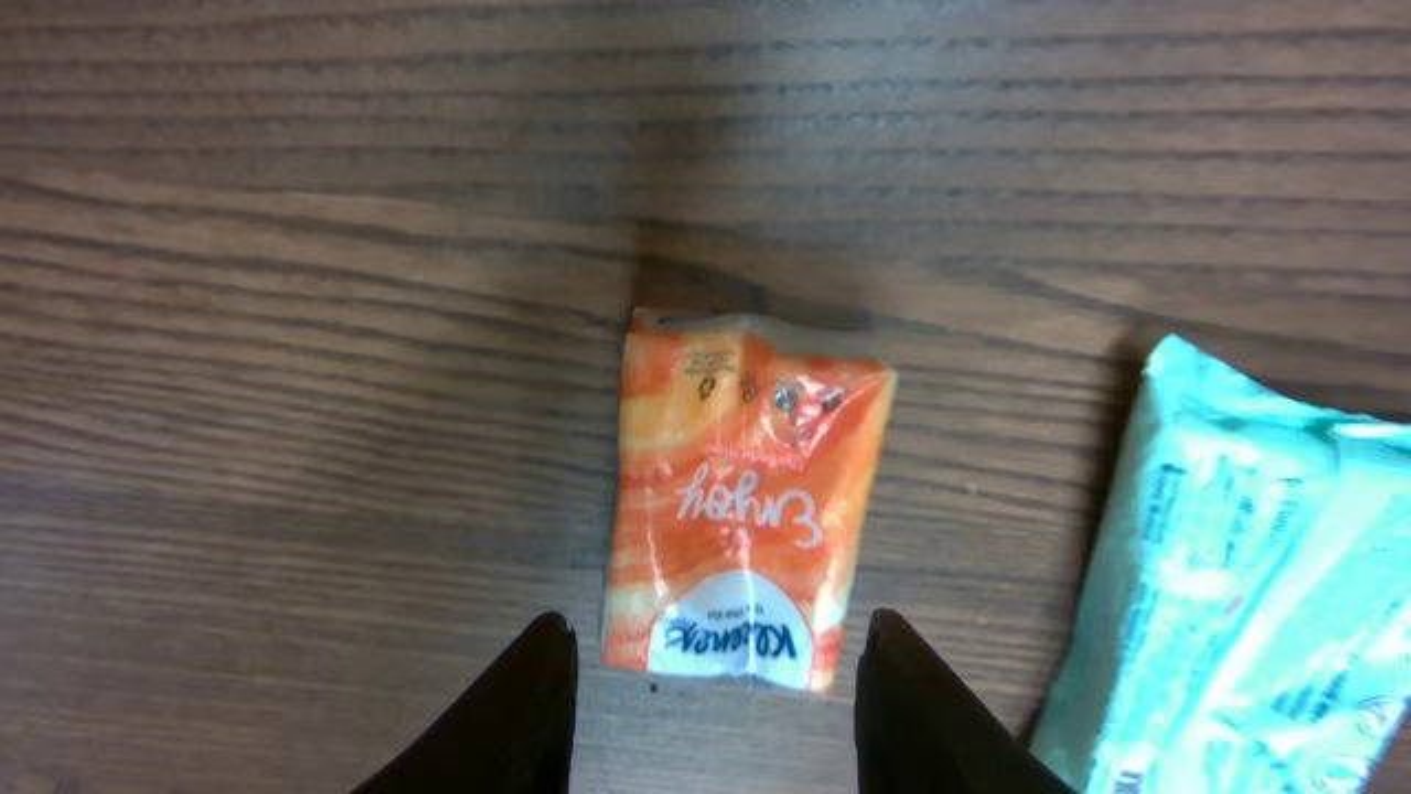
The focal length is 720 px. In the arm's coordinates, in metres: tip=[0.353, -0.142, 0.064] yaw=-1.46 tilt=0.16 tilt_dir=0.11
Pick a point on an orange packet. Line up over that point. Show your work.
Orange packet: pixel (757, 409)
Where the gripper would land: (703, 509)
Error right in the picture ≈ 0.009 m
Error up in the picture ≈ 0.020 m
Picture right, in the arm's axes = (cos(yaw), sin(yaw)) = (cos(-1.46), sin(-1.46)) = (0.111, -0.994)
Picture up, in the arm's axes = (-sin(yaw), cos(yaw)) = (0.994, 0.111)
Move = error right × picture right + error up × picture up = 0.009 × (0.111, -0.994) + 0.020 × (0.994, 0.111) = (0.021, -0.007) m
New position = tip + move = (0.353, -0.142) + (0.021, -0.007) = (0.374, -0.149) m
Length of the move = √(0.021² + (-0.007)²) = 0.022 m
Lined up to begin with (within 0.02 m)? 0.022 ≥ 0.02, so no
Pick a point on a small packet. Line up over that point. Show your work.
Small packet: pixel (1231, 687)
Where the gripper would land: (703, 509)
Error right in the picture ≈ 0.114 m
Error up in the picture ≈ -0.043 m
Picture right, in the arm's axes = (cos(yaw), sin(yaw)) = (cos(-1.46), sin(-1.46)) = (0.111, -0.994)
Picture up, in the arm's axes = (-sin(yaw), cos(yaw)) = (0.994, 0.111)
Move = error right × picture right + error up × picture up = 0.114 × (0.111, -0.994) + (-0.043) × (0.994, 0.111) = (-0.030, -0.118) m
New position = tip + move = (0.353, -0.142) + (-0.030, -0.118) = (0.323, -0.260) m
Length of the move = √((-0.030)² + (-0.118)²) = 0.122 m
Lined up to begin with (within 0.02 m)? 0.122 ≥ 0.02, so no
